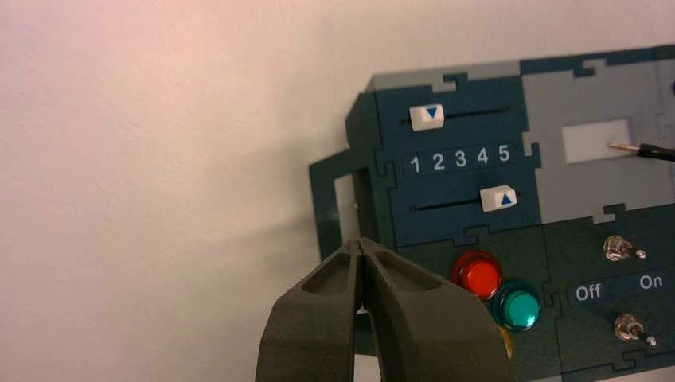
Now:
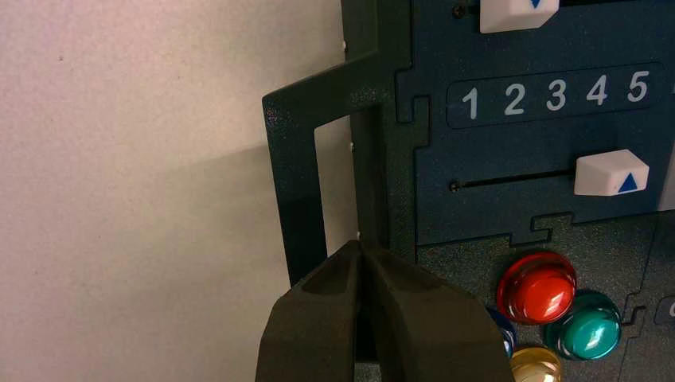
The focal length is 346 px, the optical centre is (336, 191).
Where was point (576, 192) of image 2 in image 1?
[484, 210]
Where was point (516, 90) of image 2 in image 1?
[438, 156]
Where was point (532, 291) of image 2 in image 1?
[473, 278]
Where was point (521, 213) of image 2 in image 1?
[456, 226]
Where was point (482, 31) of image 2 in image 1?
[414, 130]
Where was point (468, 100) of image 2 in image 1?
[413, 163]
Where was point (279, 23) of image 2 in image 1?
[308, 137]
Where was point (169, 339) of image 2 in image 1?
[219, 369]
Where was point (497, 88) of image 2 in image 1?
[428, 156]
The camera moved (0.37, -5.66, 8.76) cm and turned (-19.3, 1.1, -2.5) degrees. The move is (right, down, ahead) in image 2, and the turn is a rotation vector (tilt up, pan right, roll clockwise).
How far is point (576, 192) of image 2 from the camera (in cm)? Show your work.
In image 1: (484, 210)
Lens distortion: small
Without the rotation = (484, 210) rotated by (19.3, -1.1, 2.5) degrees = (483, 98)
Parallax in y = 98 - 192 = -94 px
Pixels from centre = 98 - 191 = -93 px
Depth = (focal length × move down - pixels from centre × move ahead) / parallax = (346 × (-5.66) - (-93) × 8.76) / (-94) = (-1958.36 - (-814.68)) / (-94) = -1143.68 / (-94) = 12.2 cm
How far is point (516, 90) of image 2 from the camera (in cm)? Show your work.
In image 1: (438, 156)
Lens distortion: small
Without the rotation = (438, 156) rotated by (19.3, -1.1, 2.5) degrees = (444, 35)
Parallax in x = 444 - 516 = -72 px
Pixels from centre = 444 - 336 = 108 px
Depth = (focal length × move right - pixels from centre × move ahead) / parallax = (346 × 0.37 - 108 × 8.76) / (-72) = (128.02 - 946.08) / (-72) = -818.06 / (-72) = 11.4 cm
